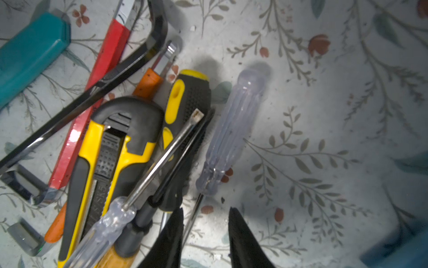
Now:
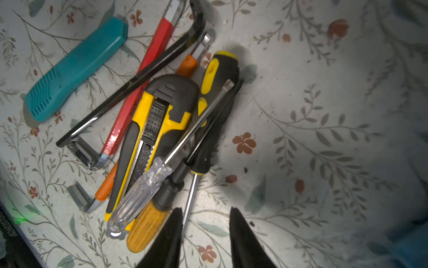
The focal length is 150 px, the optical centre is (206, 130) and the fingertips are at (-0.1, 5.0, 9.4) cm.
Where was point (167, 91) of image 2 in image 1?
[121, 119]
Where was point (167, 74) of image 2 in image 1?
[122, 97]
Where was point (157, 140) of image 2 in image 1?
[114, 177]
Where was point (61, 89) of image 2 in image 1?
out of view
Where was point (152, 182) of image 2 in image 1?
[110, 231]
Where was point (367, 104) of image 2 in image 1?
[346, 130]
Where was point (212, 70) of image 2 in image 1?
[177, 94]
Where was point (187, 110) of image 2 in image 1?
[150, 140]
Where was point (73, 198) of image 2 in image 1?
[16, 240]
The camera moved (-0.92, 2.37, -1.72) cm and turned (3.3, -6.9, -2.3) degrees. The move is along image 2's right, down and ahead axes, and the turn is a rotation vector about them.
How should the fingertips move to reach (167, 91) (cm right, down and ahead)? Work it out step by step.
Match in image 1: (121, 119)
Lens distortion: small
Corrected for the turn = (121, 119) rotated by (-3.3, 6.9, 2.3) degrees = (144, 125)
Shift in y = 125 − 91 = 34 px
Pixels from centre = 125 − 130 = -5 px
Depth = (focal length × move down − pixels from centre × move ahead) ÷ shift = (150 × 2.37 − (-5) × (-1.72)) ÷ 34 = (355.5 − 8.6) ÷ 34 = 346.9 ÷ 34 = 10.2 cm
Right of the camera ≈ -2.7 cm
Down from the camera ≈ -2.5 cm
Offset = (right, down, depth) − fingertips = (-2.7, -2.5, 10.2) − (-0.1, 5.0, 9.4) = (-2.6, -7.5, 0.8) cm
Is that point where the fingertips would close? no
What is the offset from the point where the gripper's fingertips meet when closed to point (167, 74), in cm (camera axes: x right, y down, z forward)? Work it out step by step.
Match in image 1: (122, 97)
Lens distortion: small, but non-square pixels can throw off triangulation
Depth by eye ≈ 10.8 cm
Right of the camera ≈ -2.8 cm
Down from the camera ≈ -3.7 cm
Offset = (right, down, depth) − fingertips = (-2.8, -3.7, 10.8) − (-0.1, 5.0, 9.4) = (-2.7, -8.7, 1.4) cm
Is that point where the fingertips would close? no
